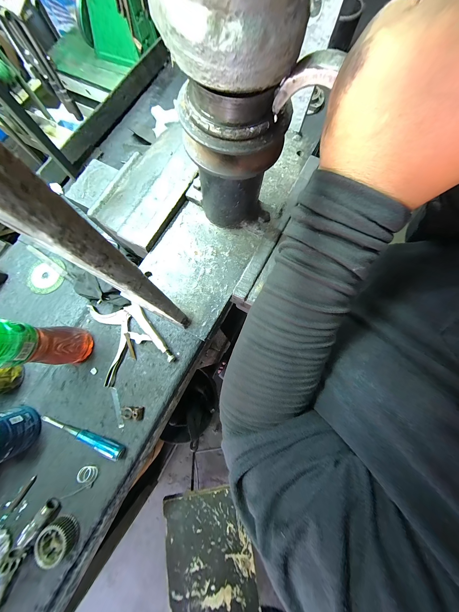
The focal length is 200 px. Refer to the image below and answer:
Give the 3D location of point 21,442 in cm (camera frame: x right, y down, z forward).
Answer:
(-40.9, 26.7, 38.3)

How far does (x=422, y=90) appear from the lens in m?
0.076

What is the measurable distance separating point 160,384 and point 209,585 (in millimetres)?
738

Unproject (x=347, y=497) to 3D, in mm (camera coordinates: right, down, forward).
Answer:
(69, 112, 114)

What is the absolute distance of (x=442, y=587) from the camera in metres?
0.083

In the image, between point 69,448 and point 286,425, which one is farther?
point 69,448

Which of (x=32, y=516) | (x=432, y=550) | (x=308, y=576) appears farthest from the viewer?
(x=32, y=516)

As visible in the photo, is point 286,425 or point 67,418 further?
point 67,418

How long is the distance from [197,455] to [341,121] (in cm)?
148.7

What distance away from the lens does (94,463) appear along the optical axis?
16.31 inches

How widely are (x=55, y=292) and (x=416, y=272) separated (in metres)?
0.684

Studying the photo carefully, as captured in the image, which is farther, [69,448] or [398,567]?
[69,448]

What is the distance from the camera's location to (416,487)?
103mm

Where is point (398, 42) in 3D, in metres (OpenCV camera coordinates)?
(0.064, -0.100, 0.074)

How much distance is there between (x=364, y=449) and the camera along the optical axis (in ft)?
0.415

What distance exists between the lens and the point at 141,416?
418 mm

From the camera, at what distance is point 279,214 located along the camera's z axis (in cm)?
21.8

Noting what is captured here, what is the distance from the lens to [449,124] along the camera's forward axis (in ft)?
0.258

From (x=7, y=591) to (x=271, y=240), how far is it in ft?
2.836

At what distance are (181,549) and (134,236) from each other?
0.993 metres

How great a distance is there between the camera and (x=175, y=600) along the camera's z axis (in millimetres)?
618

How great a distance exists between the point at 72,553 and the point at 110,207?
65.1 centimetres

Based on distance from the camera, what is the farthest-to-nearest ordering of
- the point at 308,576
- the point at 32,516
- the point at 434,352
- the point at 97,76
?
the point at 97,76 > the point at 32,516 > the point at 434,352 > the point at 308,576
